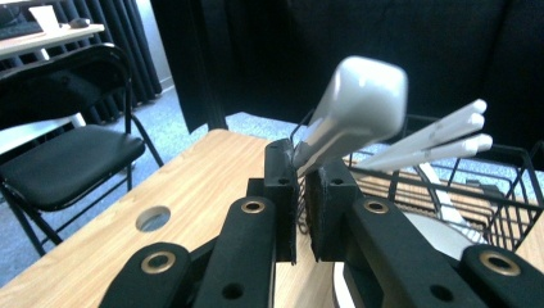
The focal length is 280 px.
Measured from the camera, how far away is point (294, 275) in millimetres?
313

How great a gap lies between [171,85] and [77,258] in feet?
7.886

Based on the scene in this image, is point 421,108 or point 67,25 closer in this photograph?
point 421,108

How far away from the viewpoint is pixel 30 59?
5.034 ft

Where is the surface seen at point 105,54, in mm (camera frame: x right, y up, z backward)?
(-457, 276, -763)

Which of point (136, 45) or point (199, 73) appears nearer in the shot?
point (199, 73)

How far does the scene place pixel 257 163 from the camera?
0.491m

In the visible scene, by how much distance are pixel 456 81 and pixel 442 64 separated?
0.079 metres

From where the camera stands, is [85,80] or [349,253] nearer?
[349,253]

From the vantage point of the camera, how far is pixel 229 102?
5.098 feet

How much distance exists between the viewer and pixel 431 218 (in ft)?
0.757

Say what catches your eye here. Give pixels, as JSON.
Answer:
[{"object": "white ceramic spoon", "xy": [356, 108]}]

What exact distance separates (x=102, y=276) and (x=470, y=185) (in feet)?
1.674

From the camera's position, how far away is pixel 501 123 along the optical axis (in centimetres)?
99.1

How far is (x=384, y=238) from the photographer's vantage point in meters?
0.061

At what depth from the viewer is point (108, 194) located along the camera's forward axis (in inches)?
53.45

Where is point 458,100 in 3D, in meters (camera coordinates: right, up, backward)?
(0.696, 0.198, -1.023)

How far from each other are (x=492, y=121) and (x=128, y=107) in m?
1.301
